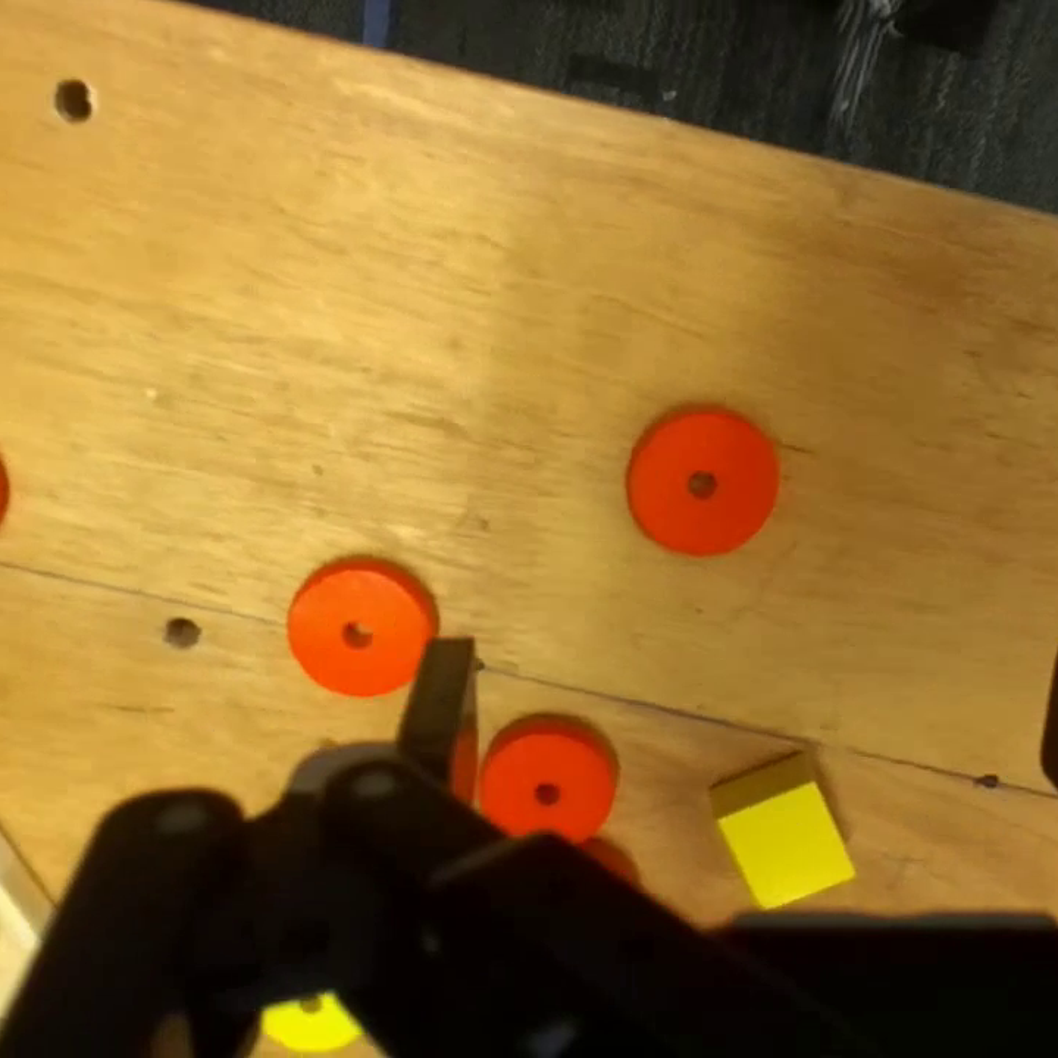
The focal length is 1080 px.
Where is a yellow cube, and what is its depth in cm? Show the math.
Position in the image: (783, 835)
Edge pixels: (755, 767), (804, 896)
Span in pixels = √((804 − 755)² + (896 − 767)²) = 138 px
Actual span ≈ 3.6 cm
Depth = focal length × actual span ÷ span in pixels = 1080 × 3.6 ÷ 138 = 28.2 cm
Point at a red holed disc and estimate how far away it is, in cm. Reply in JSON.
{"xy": [548, 772], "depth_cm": 28.4}
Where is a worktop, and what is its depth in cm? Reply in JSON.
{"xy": [503, 307], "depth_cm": 25.5}
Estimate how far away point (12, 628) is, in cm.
28.3
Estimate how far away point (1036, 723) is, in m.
0.288
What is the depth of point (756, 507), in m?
0.259
